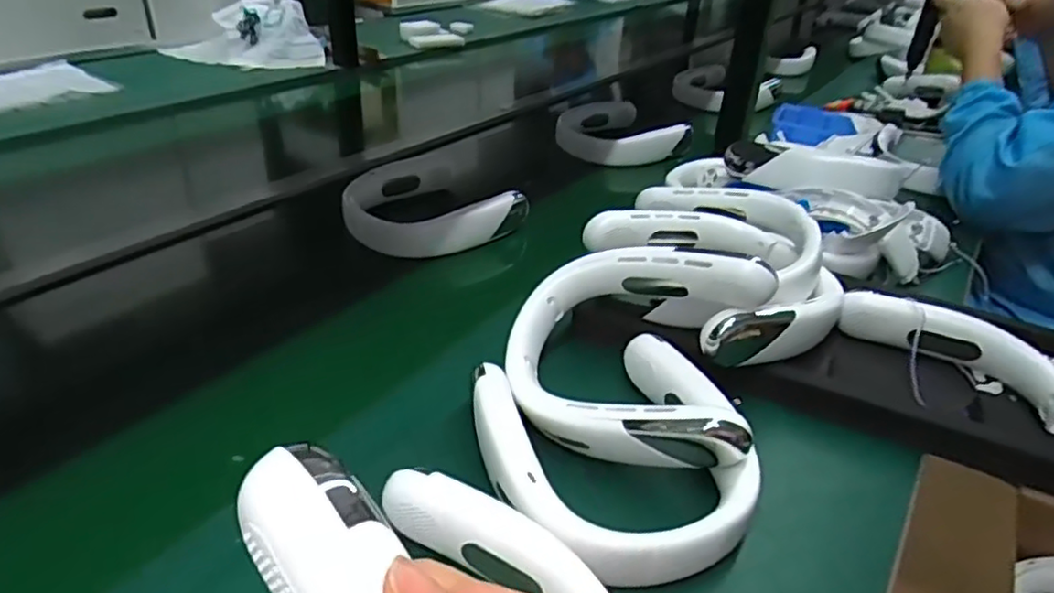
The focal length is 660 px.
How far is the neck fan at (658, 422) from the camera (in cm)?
53.1
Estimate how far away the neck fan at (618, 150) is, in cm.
115.2
